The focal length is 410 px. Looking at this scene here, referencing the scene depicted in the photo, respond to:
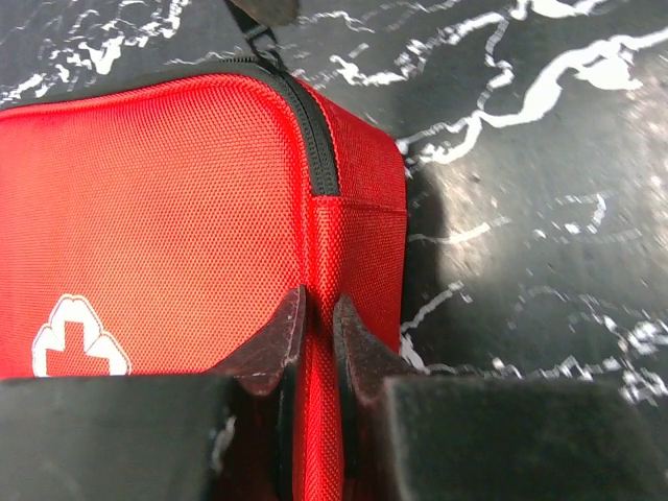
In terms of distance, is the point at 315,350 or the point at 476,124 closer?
the point at 315,350

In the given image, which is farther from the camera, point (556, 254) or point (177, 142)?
point (556, 254)

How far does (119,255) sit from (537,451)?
0.18 meters

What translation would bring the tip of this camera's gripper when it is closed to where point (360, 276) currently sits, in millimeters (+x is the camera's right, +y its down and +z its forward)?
(15, -10, 7)

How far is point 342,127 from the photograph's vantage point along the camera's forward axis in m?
0.15

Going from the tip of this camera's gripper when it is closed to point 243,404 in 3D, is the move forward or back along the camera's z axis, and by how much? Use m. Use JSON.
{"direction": "back", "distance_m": 0.107}

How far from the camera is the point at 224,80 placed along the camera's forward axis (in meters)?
0.15

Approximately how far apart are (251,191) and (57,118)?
0.12 meters

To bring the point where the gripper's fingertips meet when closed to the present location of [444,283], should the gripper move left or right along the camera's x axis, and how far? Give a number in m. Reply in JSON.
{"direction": "right", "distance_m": 0.063}

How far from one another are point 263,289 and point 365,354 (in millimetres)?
68

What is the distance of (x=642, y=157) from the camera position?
173mm

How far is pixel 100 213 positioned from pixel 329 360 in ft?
0.39

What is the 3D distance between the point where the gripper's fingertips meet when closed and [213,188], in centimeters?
5.9

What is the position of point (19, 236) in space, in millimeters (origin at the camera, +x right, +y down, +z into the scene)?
(-153, -8, 202)

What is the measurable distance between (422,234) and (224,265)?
0.11 metres

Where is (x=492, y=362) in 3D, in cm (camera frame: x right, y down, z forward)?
(8.2, 5.4, 20.3)

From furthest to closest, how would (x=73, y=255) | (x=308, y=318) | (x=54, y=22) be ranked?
(x=54, y=22) → (x=73, y=255) → (x=308, y=318)

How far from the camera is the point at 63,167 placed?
188mm

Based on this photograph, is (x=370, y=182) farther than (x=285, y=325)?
Yes

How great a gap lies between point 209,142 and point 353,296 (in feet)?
0.26

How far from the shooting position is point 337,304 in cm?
13.3

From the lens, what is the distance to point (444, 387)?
0.110 ft

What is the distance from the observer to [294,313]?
0.400 feet

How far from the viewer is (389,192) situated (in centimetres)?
17.8

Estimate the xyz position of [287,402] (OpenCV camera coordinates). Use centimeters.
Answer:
(-0.8, 2.9, 8.0)

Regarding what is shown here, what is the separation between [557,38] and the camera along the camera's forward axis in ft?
0.62

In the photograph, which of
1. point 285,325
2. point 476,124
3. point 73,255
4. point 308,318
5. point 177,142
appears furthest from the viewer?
point 476,124
